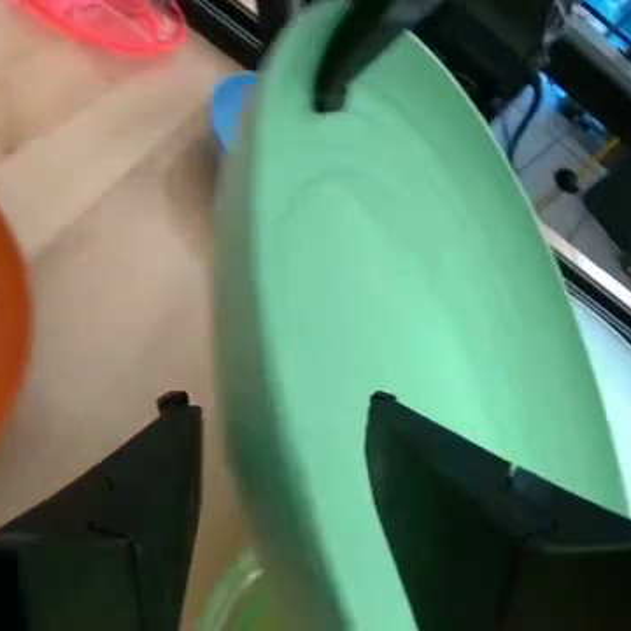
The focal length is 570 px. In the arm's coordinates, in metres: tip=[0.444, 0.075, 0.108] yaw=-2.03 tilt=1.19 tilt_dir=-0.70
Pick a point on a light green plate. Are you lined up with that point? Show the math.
Light green plate: pixel (391, 291)
Where the gripper would land if lowered vertically: (87, 592)
Error right in the image ≈ 0.064 m
Error up in the image ≈ 0.087 m
Image right, in the arm's axes = (cos(yaw), sin(yaw)) = (cos(-2.03), sin(-2.03)) = (-0.443, -0.896)
Image up, in the arm's axes = (-sin(yaw), cos(yaw)) = (0.896, -0.443)
Move = error right * image right + error up * image up = 0.064 * (-0.443, -0.896) + 0.087 * (0.896, -0.443) = (0.050, -0.096) m
New position = tip + move = (0.444, 0.075) + (0.050, -0.096) = (0.494, -0.021) m
Distance to move = sqrt(0.050^2 + (-0.096)^2) = 0.108 m
Lined up (within 0.02 m)? 0.108 >= 0.02, so no
